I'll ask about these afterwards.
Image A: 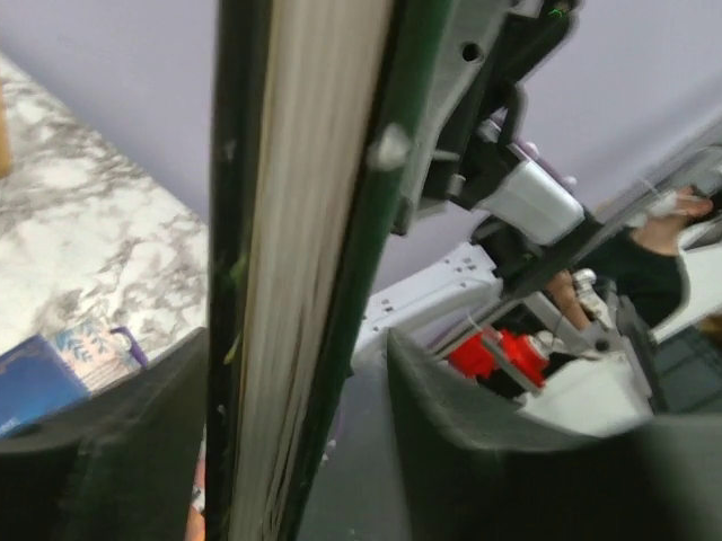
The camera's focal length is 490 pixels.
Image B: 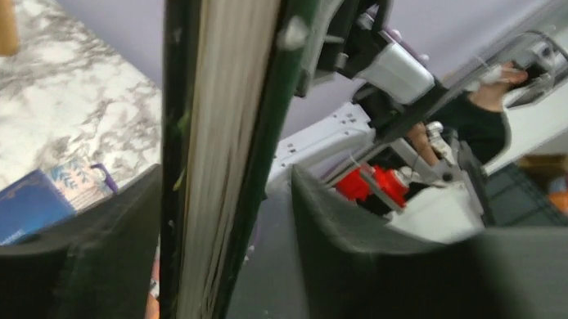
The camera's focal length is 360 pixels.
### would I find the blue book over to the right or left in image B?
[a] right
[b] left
[b]

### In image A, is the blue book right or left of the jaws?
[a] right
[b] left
[b]

